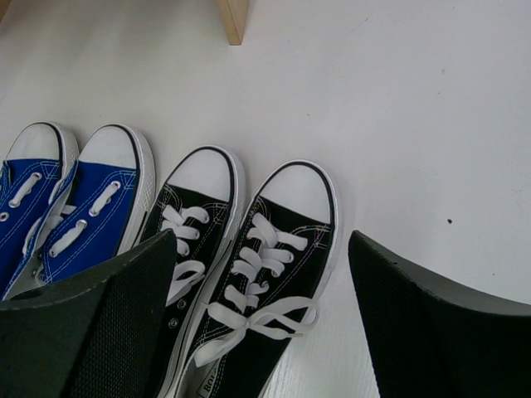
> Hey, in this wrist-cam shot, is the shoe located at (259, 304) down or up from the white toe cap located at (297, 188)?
down
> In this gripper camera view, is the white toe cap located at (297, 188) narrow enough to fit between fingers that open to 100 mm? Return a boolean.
true
